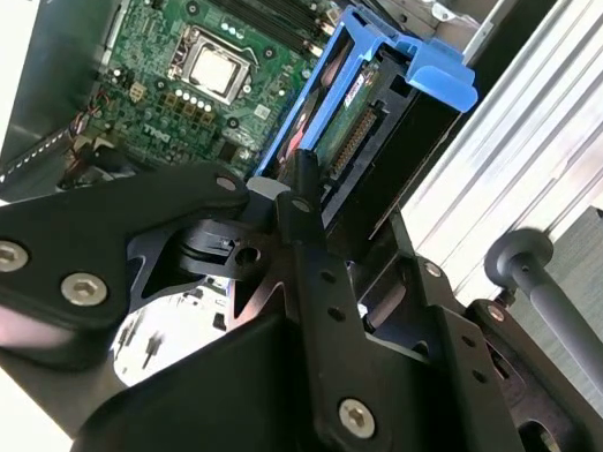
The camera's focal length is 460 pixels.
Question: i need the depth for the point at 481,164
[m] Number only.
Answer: 0.487

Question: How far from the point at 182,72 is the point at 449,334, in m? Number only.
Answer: 0.391

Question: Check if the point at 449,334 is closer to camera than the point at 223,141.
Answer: yes

